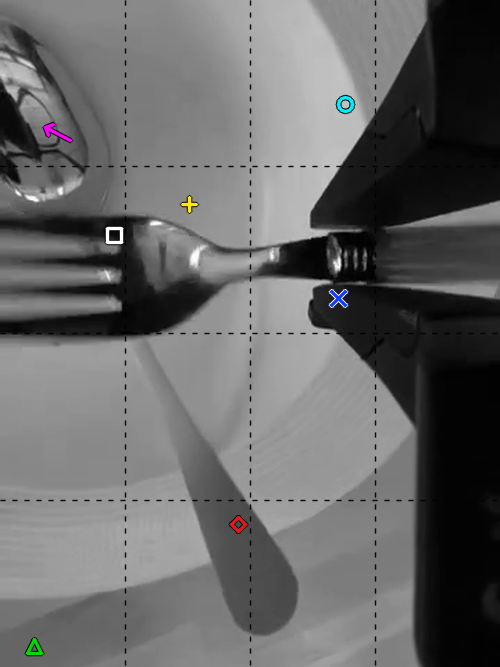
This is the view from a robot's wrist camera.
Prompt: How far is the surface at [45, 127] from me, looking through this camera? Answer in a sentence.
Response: Looking through the camera, the surface at [45, 127] is about 14.3 centimetres away.

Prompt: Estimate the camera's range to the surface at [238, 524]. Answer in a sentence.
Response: The camera sees the surface at [238, 524] at a depth of 13.4 centimetres.

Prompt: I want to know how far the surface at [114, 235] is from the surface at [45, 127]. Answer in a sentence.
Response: distance from the surface at [114, 235] to the surface at [45, 127] is roughly 6.1 centimetres

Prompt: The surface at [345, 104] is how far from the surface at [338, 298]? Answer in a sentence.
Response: The real-world distance between the surface at [338, 298] and the surface at [345, 104] is approximately 12.2 centimetres.

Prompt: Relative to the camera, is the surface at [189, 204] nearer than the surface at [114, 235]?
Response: no

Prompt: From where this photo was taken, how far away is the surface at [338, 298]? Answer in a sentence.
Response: The estimated depth of the surface at [338, 298] from the camera is 8.6 centimetres.

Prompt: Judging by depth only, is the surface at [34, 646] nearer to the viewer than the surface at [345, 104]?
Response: no

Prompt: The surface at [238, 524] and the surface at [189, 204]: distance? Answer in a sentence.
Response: Going straight from the surface at [238, 524] to the surface at [189, 204] covers 11.3 centimetres.

